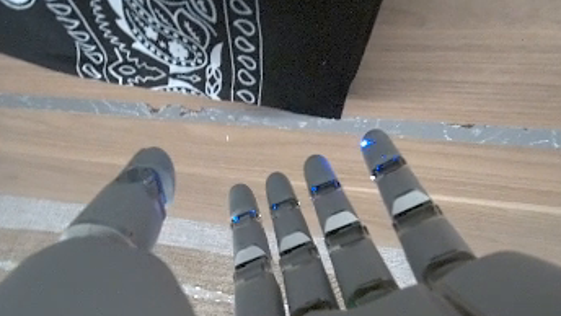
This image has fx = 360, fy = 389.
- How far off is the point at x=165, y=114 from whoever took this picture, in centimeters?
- 26.5 cm
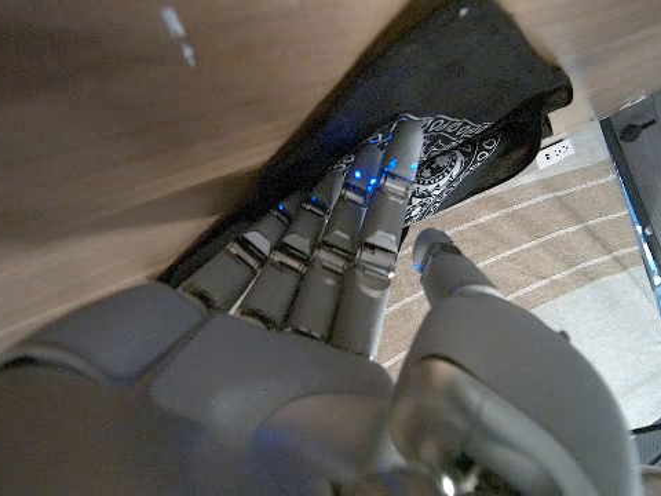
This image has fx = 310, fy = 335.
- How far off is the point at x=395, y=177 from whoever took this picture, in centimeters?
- 10.5 cm
